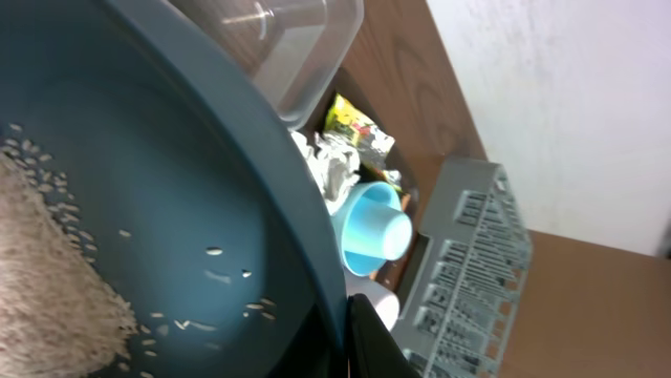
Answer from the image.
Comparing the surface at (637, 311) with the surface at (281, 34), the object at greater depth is the surface at (637, 311).
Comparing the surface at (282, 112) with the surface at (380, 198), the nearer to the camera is the surface at (282, 112).
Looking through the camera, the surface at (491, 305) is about 877 mm away.
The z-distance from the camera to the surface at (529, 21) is 471 mm.
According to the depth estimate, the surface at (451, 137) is 656 mm from the camera.
